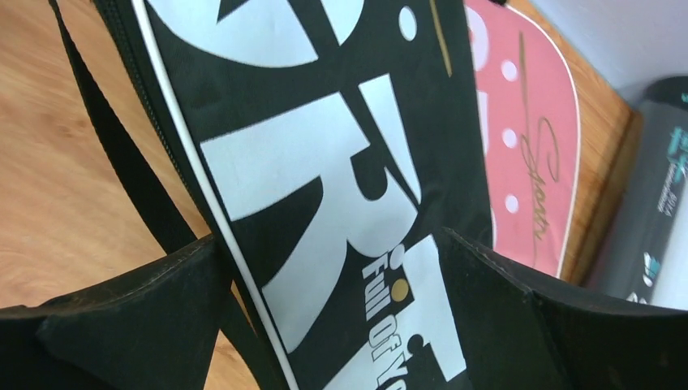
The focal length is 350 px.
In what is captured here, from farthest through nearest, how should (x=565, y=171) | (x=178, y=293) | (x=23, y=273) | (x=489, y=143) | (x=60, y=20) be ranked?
1. (x=565, y=171)
2. (x=489, y=143)
3. (x=60, y=20)
4. (x=23, y=273)
5. (x=178, y=293)

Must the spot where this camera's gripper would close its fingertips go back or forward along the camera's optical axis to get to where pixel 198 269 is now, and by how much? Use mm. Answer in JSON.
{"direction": "back", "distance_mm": 50}

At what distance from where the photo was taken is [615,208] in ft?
1.265

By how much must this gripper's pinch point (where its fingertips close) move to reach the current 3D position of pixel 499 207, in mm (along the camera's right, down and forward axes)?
(157, -4, 180)

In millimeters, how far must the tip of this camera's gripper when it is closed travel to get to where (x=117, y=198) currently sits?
183

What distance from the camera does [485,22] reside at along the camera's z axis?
0.354 metres

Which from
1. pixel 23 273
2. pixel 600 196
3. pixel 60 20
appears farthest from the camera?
pixel 600 196

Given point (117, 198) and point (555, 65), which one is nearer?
point (117, 198)

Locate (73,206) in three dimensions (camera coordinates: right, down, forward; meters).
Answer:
(-0.184, 0.009, 0.238)

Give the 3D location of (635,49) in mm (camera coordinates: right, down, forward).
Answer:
(374, -181, 437)

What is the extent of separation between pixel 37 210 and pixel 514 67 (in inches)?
16.98

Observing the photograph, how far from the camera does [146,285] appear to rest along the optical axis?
8.3cm

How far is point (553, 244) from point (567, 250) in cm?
5.5

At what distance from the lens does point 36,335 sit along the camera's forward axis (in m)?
0.041

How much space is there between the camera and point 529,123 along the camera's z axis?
36.2 centimetres

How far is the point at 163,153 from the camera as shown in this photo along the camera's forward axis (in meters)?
0.262

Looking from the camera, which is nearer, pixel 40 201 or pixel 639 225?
pixel 40 201

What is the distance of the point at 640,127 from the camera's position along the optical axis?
1.407 feet

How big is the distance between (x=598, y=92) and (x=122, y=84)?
0.541m

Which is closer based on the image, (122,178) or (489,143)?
(122,178)

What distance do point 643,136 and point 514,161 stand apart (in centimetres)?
20.7

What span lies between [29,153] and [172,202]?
0.095m

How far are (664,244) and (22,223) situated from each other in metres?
0.557

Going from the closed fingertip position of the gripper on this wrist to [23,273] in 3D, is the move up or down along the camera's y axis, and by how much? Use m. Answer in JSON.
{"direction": "down", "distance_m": 0.034}

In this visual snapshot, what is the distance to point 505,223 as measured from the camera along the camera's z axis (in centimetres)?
32.9

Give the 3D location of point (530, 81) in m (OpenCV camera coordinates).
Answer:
(0.202, -0.119, 0.368)

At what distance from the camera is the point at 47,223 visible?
0.231m
